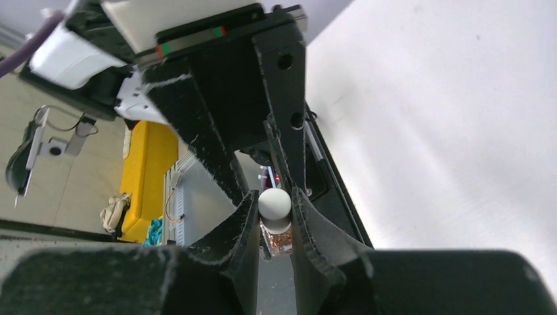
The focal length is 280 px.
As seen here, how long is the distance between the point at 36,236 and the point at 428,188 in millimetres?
2471

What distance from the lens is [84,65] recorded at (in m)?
0.33

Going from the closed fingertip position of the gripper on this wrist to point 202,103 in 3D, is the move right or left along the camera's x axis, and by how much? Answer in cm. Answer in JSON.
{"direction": "left", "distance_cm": 3.2}

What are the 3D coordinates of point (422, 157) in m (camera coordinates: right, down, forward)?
(0.198, -0.004, 0.391)

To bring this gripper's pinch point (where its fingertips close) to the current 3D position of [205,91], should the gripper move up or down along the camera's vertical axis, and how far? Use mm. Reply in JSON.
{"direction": "up", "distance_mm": 51}

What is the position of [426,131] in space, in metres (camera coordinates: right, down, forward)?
(0.209, -0.040, 0.398)

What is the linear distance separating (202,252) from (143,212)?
2.37 meters

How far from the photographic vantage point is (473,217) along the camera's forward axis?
325 mm

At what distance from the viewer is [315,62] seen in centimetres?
62.5

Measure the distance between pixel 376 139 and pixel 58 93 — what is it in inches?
17.89

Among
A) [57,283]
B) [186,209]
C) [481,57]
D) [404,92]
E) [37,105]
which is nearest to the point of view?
[57,283]

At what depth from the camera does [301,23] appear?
0.13 metres

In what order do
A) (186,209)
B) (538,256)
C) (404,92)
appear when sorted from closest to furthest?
(538,256)
(404,92)
(186,209)

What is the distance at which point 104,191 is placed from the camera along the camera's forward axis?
7.920ft

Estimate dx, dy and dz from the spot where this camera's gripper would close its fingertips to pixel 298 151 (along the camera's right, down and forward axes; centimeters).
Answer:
(1.2, -2.2, 0.3)

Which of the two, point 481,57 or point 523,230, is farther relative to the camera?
point 481,57

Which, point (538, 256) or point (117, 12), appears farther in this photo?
point (538, 256)

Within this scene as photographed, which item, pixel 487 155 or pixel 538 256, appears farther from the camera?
pixel 487 155

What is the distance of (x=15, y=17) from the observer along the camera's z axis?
0.53 metres

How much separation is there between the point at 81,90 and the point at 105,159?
257.5 centimetres

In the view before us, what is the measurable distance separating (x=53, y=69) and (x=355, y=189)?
432 mm

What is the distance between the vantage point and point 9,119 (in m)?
2.15

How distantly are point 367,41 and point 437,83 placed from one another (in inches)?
7.18

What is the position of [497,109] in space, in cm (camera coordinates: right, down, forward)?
(27.0, -6.2, 34.6)

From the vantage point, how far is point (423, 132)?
40.1cm

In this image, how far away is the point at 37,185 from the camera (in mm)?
2065

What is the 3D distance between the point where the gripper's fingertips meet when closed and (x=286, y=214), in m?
0.02
